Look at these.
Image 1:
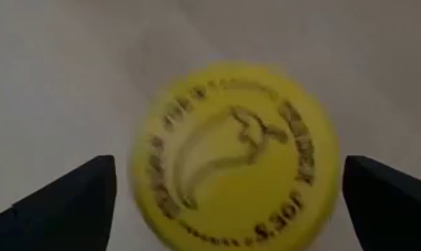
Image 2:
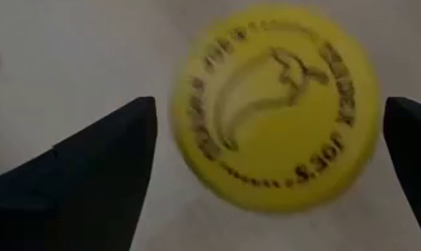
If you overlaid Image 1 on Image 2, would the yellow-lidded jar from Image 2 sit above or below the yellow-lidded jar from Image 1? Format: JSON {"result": "above"}
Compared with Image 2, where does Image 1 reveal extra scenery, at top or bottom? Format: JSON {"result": "top"}
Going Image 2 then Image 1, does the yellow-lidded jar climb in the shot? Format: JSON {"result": "no"}
